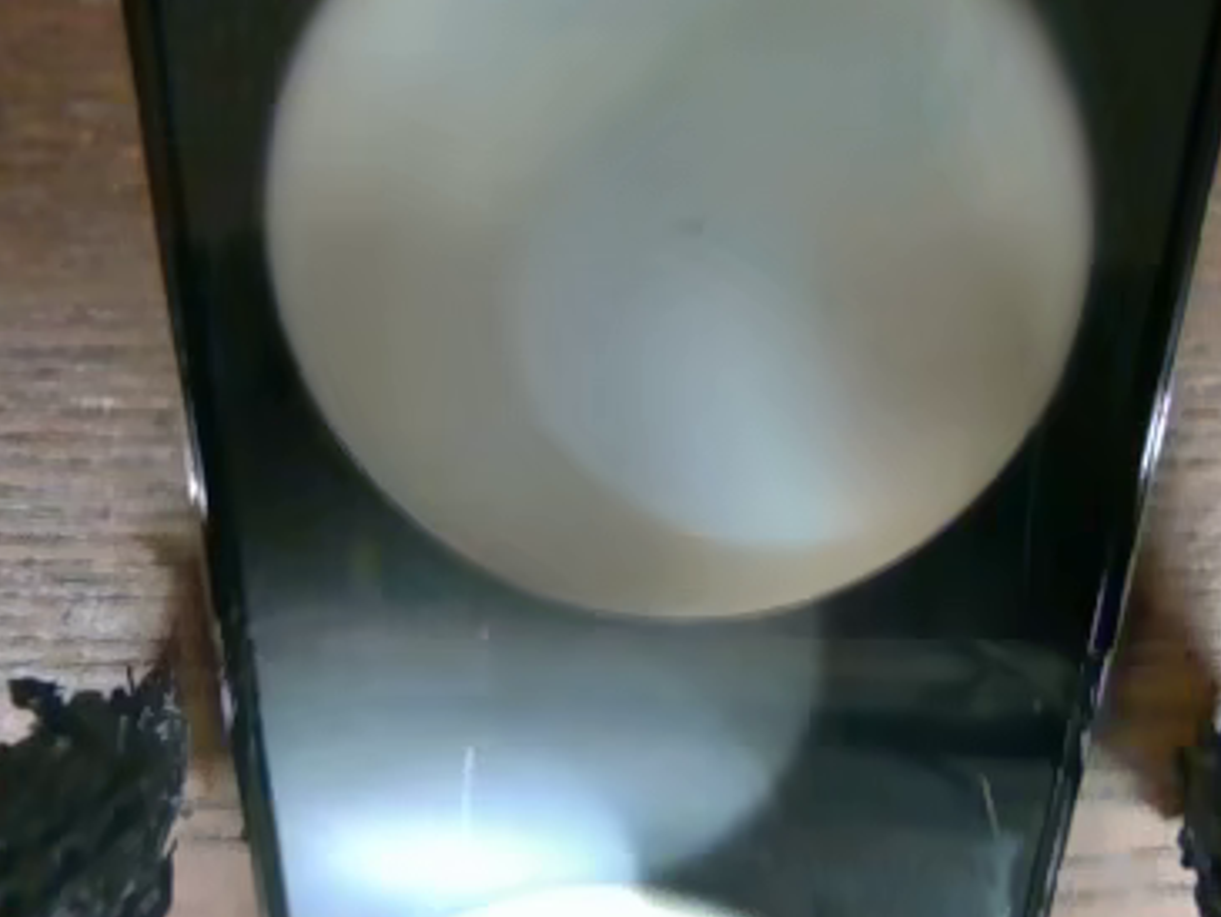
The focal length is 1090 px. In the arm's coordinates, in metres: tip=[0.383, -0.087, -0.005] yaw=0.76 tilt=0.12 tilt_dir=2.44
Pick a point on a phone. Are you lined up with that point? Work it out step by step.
Phone: at (764, 788)
Where the gripper would land: (693, 760)
Offset right in the picture ≈ 0.006 m
Offset up in the picture ≈ -0.003 m
Picture right, in the arm's axes = (cos(yaw), sin(yaw)) = (cos(0.76), sin(0.76)) = (0.725, 0.689)
Picture up, in the arm's axes = (-sin(yaw), cos(yaw)) = (-0.689, 0.725)
Move = offset right × picture right + offset up × picture up = 0.006 × (0.725, 0.689) + (-0.003) × (-0.689, 0.725) = (0.006, 0.002) m
Goal = tip + move = (0.383, -0.087) + (0.006, 0.002) = (0.389, -0.085) m
Distance to move = √(0.006² + 0.002²) = 0.006 m
Lined up (within 0.02 m)? 0.006 < 0.02, so yes
